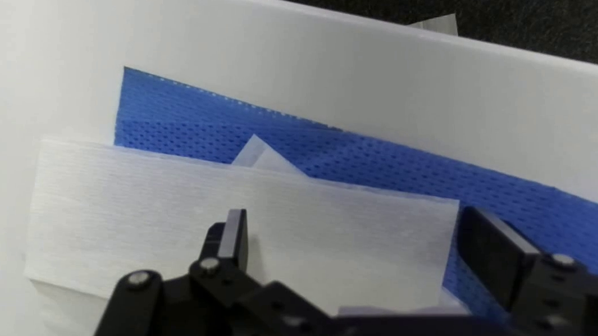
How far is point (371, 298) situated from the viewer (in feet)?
0.54

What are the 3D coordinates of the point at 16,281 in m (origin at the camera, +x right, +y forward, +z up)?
(-0.176, 0.231, -0.071)

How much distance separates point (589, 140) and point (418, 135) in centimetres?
5.8

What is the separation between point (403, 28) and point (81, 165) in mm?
161

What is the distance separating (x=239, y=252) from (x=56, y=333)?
0.510 ft

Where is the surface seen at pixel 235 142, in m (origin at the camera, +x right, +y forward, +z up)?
(-0.030, 0.181, 0.012)

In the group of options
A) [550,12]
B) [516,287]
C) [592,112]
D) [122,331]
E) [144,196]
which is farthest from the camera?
[550,12]

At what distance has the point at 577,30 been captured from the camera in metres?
0.91

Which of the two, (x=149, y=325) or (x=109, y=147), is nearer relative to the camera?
(x=149, y=325)

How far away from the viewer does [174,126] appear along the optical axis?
18.6cm

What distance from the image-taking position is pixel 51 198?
19.0 centimetres

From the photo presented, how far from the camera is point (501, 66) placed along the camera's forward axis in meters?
0.15

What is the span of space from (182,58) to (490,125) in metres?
0.14

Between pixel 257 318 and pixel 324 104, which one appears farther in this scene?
pixel 324 104

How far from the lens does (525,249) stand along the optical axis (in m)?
0.12

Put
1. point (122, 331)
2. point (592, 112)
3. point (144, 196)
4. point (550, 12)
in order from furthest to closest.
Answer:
point (550, 12) > point (144, 196) > point (592, 112) > point (122, 331)

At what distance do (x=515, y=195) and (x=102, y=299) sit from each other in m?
0.20

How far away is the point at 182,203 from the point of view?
178 mm

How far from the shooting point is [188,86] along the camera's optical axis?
0.18 metres

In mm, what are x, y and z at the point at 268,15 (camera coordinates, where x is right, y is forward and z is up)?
(-13, 168, 66)

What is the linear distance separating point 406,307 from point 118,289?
11.3cm

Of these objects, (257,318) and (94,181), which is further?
(94,181)

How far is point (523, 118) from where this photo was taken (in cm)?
15.2
